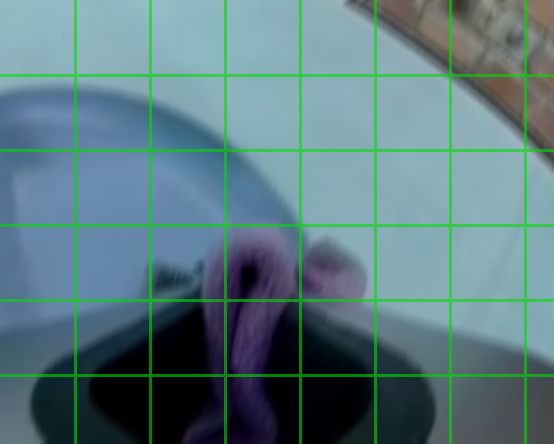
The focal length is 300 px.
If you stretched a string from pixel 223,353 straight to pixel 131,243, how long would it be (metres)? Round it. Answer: 0.08 m
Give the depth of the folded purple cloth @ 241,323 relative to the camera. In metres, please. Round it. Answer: 0.10 m
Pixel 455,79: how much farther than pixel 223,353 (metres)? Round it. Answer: 0.29 m
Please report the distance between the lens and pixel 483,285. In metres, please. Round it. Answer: 0.21 m
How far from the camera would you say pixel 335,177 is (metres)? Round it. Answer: 0.22 m
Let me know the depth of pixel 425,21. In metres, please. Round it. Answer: 0.38 m
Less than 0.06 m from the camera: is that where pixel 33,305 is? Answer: no
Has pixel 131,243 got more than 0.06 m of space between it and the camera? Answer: yes
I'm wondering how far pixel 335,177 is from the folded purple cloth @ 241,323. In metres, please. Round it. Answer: 0.14 m
